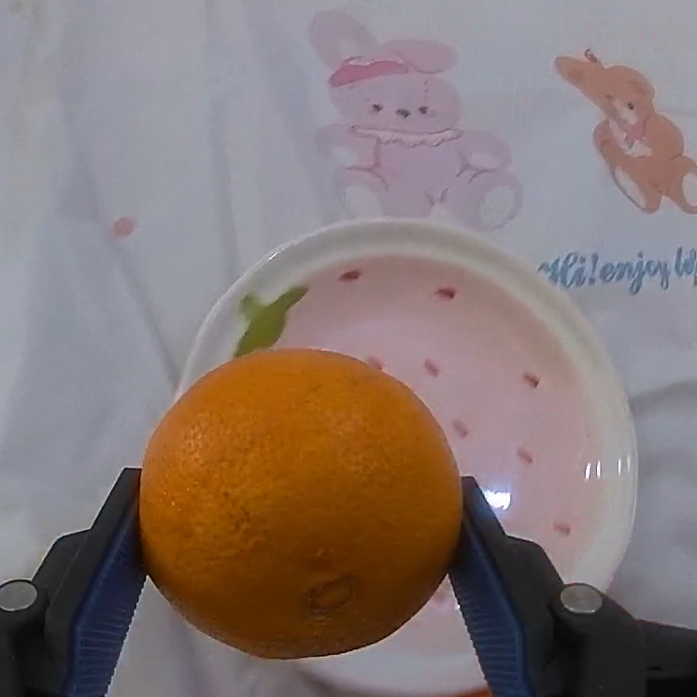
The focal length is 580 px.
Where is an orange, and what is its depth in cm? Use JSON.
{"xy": [301, 479], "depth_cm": 8.5}
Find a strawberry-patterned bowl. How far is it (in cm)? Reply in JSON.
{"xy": [435, 306], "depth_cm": 26.2}
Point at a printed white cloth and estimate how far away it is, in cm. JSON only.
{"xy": [47, 99], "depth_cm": 26.1}
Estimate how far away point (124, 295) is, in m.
0.23
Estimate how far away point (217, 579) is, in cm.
8.4
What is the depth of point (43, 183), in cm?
24.1
